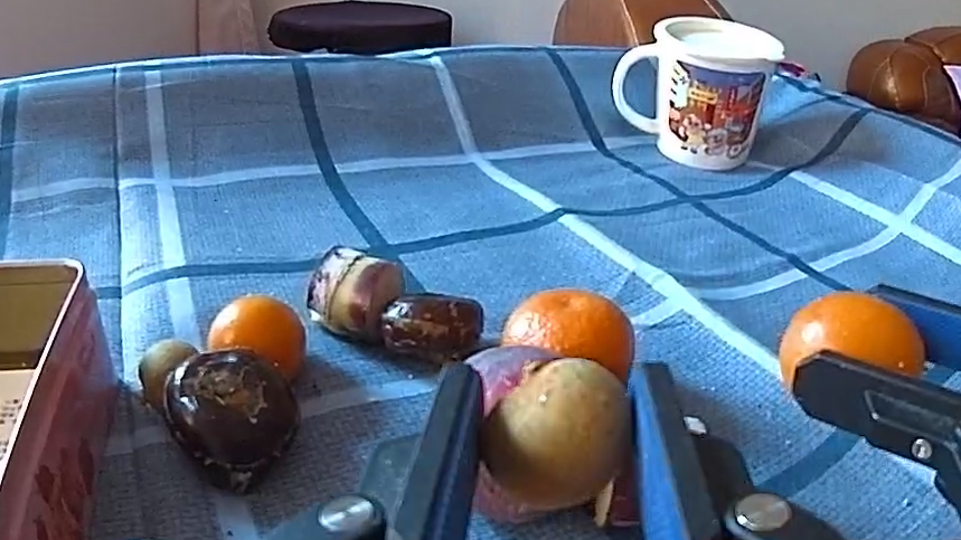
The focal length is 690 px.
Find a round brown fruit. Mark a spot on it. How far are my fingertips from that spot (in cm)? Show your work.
Where the fingertips would meet: pixel (552, 388), depth ≈ 13.1 cm
Round brown fruit: pixel (558, 436), depth ≈ 10.7 cm
Ahead = object depth − fingertip depth = 10.7 − 13.1 = -2.4 cm
Right of the fingertips ≈ 0.1 cm
Down from the fingertips ≈ 0.2 cm
Straight-line distance = √(ahead² + right² + down²) = √((-2.4)² + 0.1² + 0.2²) = 2.4 cm
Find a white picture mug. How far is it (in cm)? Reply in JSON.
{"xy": [714, 68], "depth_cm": 46.7}
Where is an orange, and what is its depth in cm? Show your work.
Position in the image: (564, 321)
Opposite edges: (516, 308), (634, 344)
Size in the image = √((634 − 516)² + (344 − 308)²) = 123 px
Real size ≈ 4.4 cm
Depth = focal length × real size / size in the image = 690 × 4.4 / 123 = 24.7 cm
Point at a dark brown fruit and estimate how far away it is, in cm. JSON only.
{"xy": [228, 401], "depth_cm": 18.5}
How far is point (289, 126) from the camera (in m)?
0.422
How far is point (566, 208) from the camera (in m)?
0.400
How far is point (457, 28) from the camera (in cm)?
253.8
